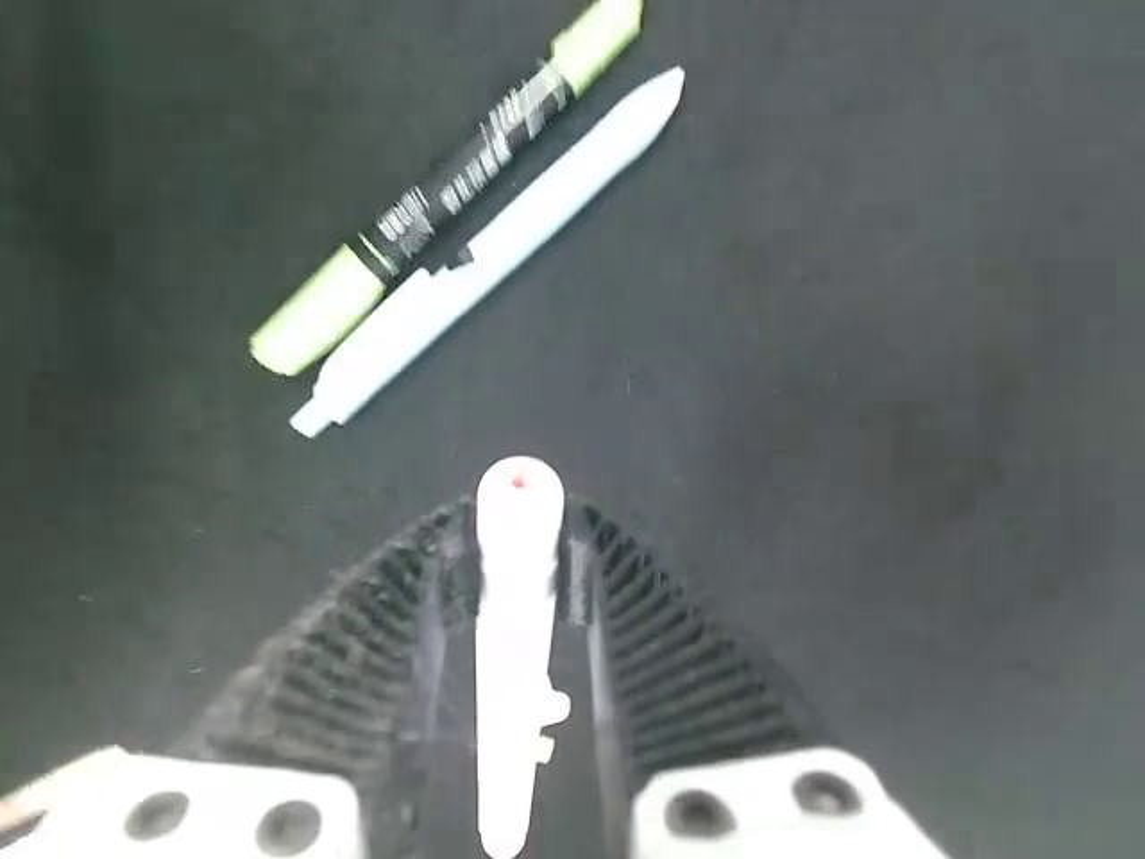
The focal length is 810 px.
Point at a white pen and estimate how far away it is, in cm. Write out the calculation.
Pixel: (432, 303)
Endpoints: (293, 426), (682, 74)
Size in pixels = √((682 − 293)² + (426 − 74)²) = 525 px
Real size ≈ 15.1 cm
Distance from the camera = focal length × real size ÷ size in pixels = 810 × 15.1 ÷ 525 = 23.3 cm
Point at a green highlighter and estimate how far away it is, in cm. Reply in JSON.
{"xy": [344, 290], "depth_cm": 22.3}
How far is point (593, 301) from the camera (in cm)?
24.2
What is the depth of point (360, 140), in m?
0.224
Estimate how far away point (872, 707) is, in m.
0.286
